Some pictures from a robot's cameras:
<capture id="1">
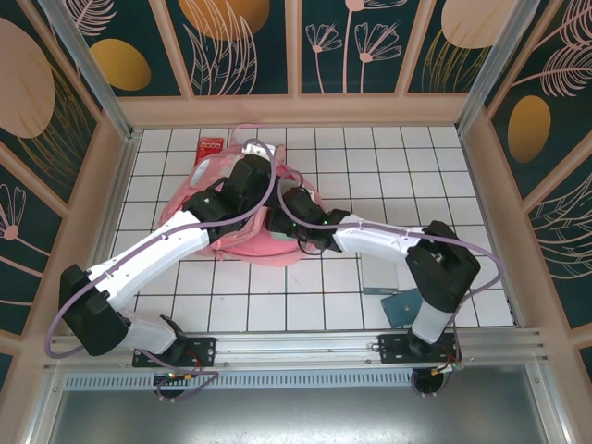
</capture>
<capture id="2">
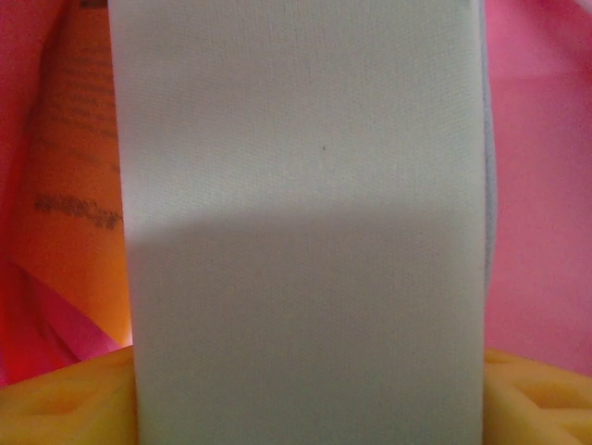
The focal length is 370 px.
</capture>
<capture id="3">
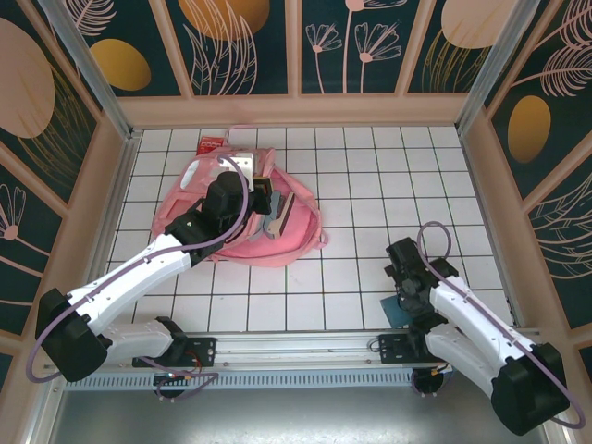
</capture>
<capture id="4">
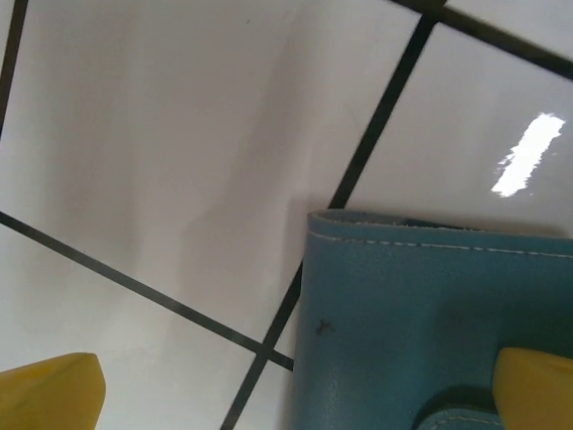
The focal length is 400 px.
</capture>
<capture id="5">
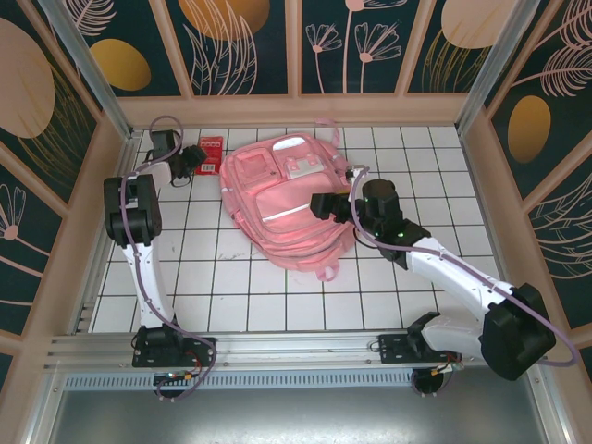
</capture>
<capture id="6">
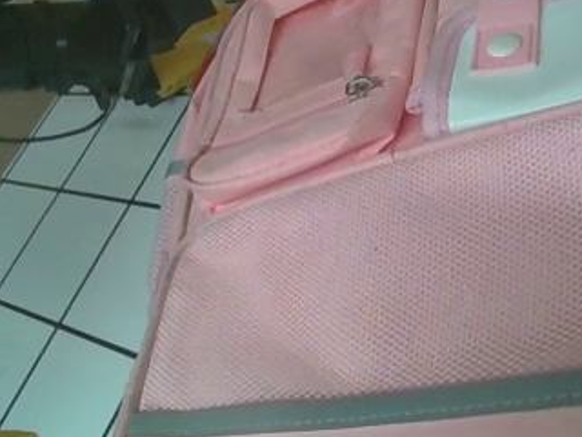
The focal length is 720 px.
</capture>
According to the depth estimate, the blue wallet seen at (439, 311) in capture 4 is 9 centimetres from the camera.
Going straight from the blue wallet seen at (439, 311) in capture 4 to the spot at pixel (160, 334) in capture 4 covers 8 centimetres.
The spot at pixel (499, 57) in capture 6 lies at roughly 26 centimetres from the camera.
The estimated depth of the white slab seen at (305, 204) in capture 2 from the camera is 6 centimetres.
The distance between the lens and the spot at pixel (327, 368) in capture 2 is 6 centimetres.
